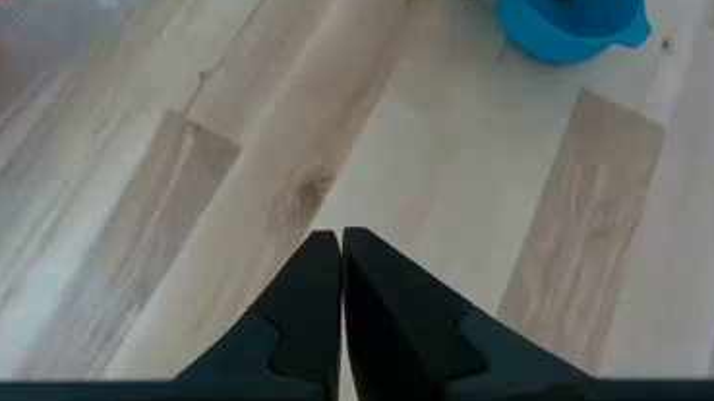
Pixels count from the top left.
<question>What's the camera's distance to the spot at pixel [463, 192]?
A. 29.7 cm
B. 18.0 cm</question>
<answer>A.</answer>
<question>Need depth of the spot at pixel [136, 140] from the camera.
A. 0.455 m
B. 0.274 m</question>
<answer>B.</answer>
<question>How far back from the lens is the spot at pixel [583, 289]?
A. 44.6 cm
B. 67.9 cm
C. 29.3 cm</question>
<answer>C.</answer>
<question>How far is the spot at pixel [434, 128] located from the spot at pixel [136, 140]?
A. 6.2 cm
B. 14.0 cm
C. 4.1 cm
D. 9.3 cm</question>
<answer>B.</answer>
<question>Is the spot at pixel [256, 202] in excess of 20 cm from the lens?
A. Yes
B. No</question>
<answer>A.</answer>
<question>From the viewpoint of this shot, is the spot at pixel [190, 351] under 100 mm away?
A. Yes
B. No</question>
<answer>B.</answer>
